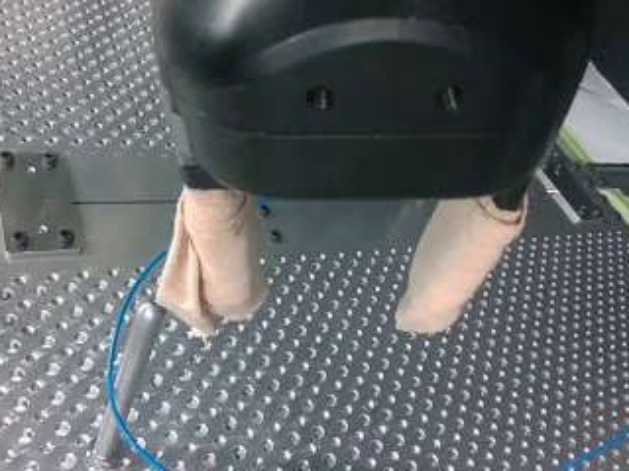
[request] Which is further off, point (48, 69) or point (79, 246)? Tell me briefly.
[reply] Farther: point (48, 69)
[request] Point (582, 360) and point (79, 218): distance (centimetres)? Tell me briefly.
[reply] Best guess: 46.7 cm.
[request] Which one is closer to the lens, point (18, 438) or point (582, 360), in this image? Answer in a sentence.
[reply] Point (18, 438) is closest.
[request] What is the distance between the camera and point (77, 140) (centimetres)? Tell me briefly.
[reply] Roughly 50.6 cm.
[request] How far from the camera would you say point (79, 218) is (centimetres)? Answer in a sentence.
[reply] It's 45.3 cm away.
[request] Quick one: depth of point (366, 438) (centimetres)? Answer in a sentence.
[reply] The camera is 42.2 cm from point (366, 438).
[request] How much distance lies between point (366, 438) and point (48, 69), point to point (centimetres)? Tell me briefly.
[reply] Estimated: 42.7 cm.
